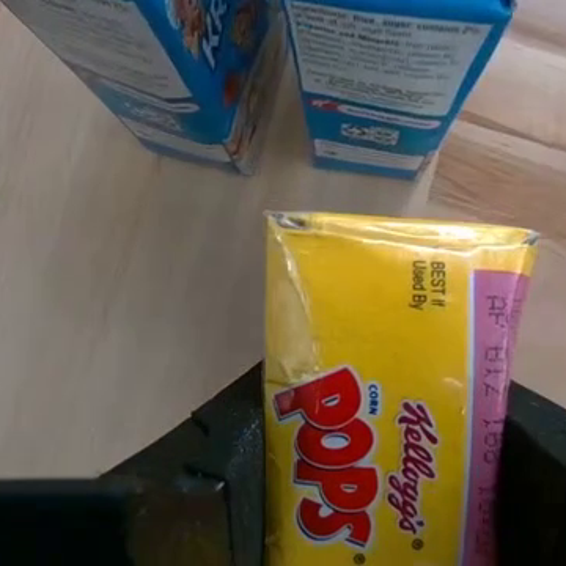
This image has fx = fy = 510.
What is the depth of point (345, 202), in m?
0.204
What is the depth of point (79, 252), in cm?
20.6
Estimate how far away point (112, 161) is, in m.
0.208
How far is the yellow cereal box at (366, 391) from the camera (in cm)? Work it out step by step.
Actual span: about 3.5 cm
Endpoints: (264, 389), (504, 394)
Span in pixels = sqrt((504 - 264)^2 + (394 - 389)^2) = 240 px
Depth = focal length * actual span / span in pixels = 510 * 3.5 / 240 = 7.4 cm
